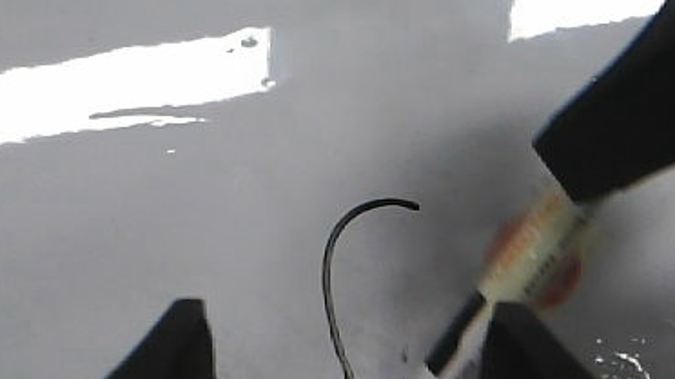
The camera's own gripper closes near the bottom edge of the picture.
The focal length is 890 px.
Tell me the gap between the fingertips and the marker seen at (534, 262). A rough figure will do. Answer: 168mm
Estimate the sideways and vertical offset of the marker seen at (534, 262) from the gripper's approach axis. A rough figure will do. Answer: right 58mm, down 68mm
